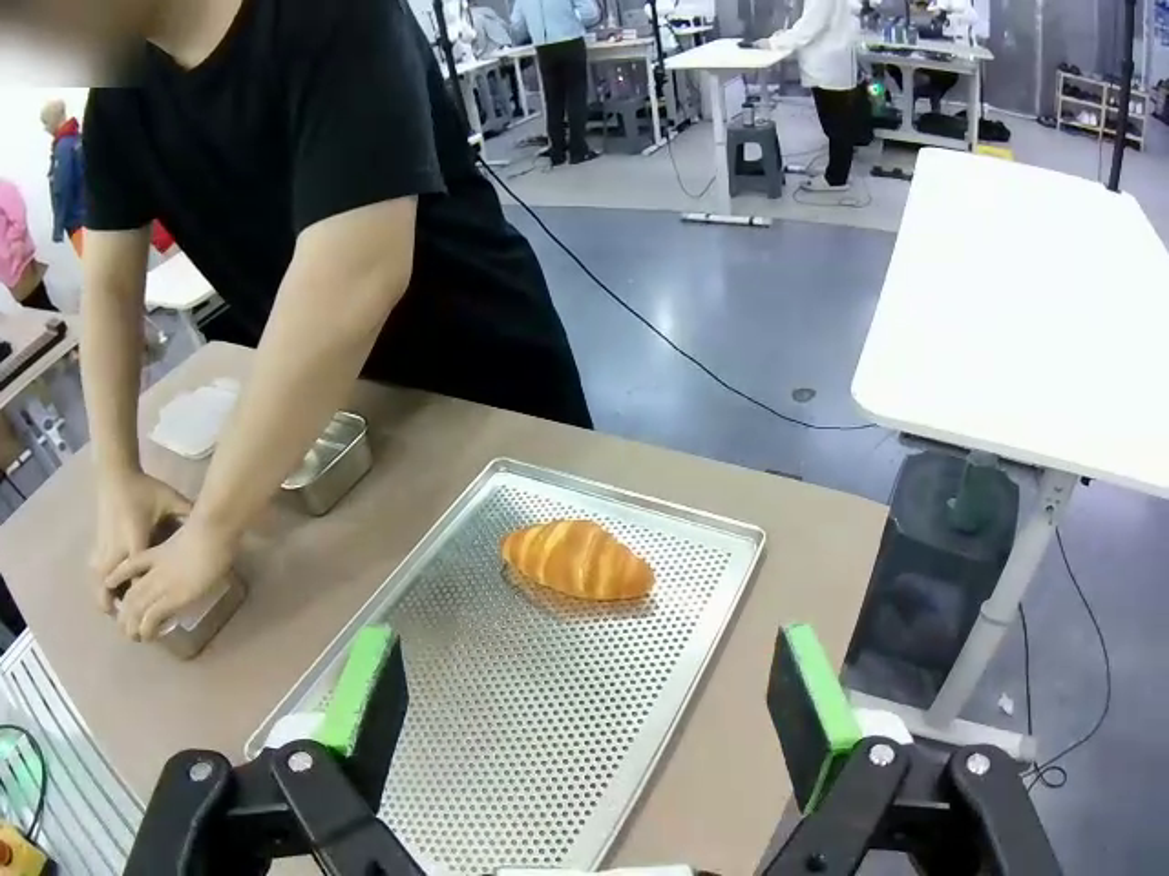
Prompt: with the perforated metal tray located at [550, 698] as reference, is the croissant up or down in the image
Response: up

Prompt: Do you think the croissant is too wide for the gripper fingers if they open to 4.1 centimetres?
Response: Yes

